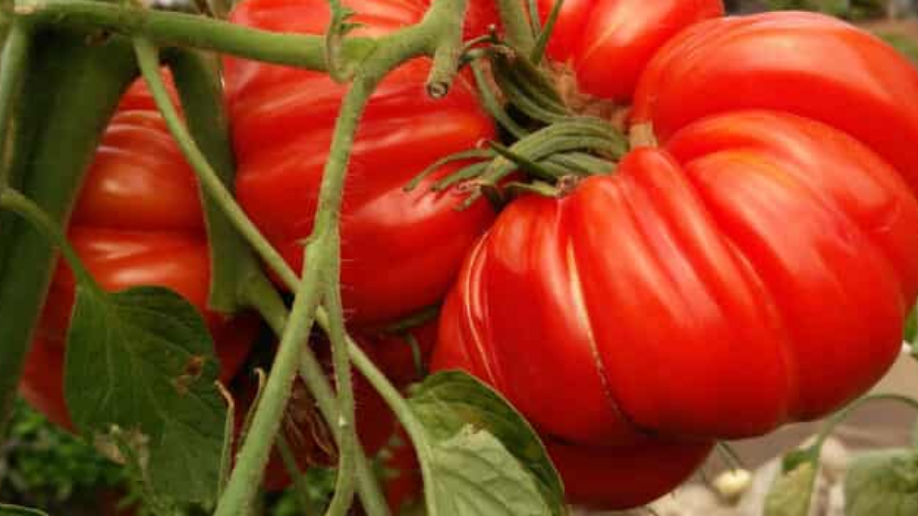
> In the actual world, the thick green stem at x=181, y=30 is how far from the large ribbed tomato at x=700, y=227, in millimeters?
about 113 mm
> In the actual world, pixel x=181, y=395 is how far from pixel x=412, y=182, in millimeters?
about 67 mm
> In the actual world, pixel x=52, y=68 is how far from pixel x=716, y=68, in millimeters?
about 143 mm
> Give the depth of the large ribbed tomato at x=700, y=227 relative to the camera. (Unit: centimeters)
about 36.9 cm
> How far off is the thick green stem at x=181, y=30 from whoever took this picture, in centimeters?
about 34.6 cm
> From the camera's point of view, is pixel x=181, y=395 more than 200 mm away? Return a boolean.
true
